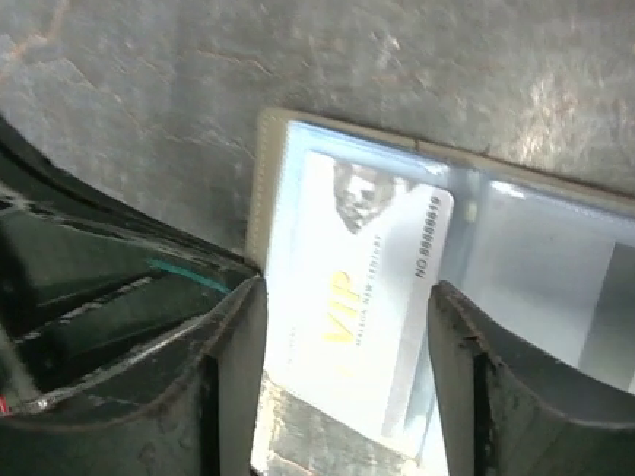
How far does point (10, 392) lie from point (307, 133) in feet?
0.414

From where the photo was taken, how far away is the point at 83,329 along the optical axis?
195 millimetres

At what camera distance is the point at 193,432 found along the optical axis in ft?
0.270

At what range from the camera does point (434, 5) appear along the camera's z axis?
166 millimetres

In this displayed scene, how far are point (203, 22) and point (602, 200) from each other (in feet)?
0.537

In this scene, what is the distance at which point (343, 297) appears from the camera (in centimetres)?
20.3

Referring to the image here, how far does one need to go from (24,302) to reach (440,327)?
0.134 metres

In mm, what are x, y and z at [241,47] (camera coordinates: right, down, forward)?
(-28, -72, 217)

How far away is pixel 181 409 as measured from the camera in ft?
0.254

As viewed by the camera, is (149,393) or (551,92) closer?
(149,393)

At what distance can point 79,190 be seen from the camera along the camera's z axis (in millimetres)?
195

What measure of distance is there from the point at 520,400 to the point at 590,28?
11.0 centimetres

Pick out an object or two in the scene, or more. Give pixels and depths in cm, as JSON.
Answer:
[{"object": "white credit card marked VIP", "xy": [364, 291], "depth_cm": 19.7}]

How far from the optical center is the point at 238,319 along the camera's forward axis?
117 mm

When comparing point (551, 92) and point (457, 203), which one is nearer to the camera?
point (551, 92)

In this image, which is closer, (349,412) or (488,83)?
(488,83)

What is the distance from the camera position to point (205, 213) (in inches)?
9.55

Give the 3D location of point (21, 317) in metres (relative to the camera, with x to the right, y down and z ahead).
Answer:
(-0.092, 0.025, 0.184)
